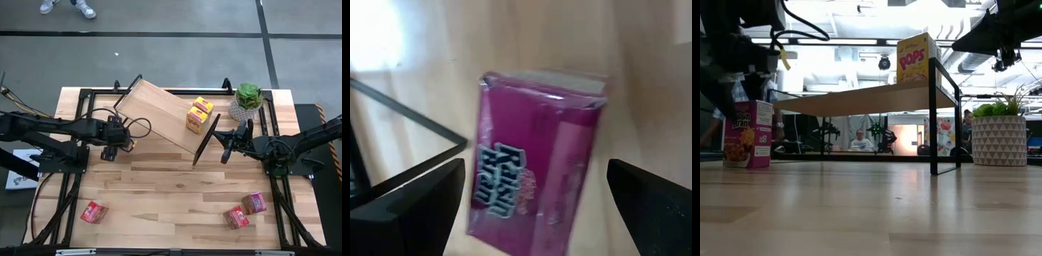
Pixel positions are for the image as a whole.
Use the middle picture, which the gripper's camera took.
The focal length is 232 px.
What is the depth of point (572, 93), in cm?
7.0
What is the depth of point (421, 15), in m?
0.223
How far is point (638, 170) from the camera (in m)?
0.091
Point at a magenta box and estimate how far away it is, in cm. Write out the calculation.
Pixel: (531, 160)
Endpoints: (474, 157), (586, 167)
Size in the image = √((586 - 474)² + (167 - 157)²) = 112 px
Actual size ≈ 4.0 cm
Depth = focal length × actual size / size in the image = 232 × 4.0 / 112 = 8.3 cm
